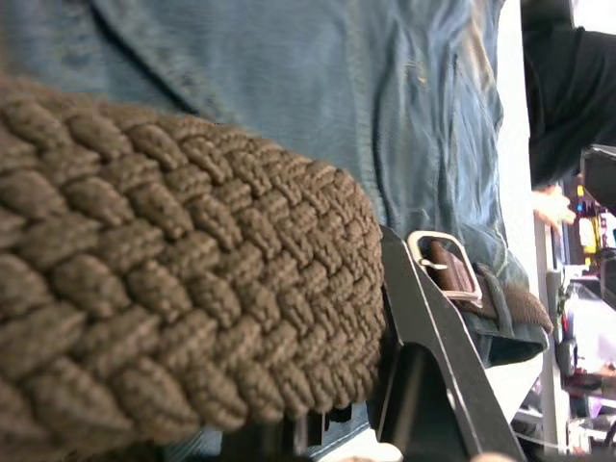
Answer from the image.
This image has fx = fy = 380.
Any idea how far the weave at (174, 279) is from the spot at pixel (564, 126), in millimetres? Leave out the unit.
1066
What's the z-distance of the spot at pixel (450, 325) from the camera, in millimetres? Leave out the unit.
64
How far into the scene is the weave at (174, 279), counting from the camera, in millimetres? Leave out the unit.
49
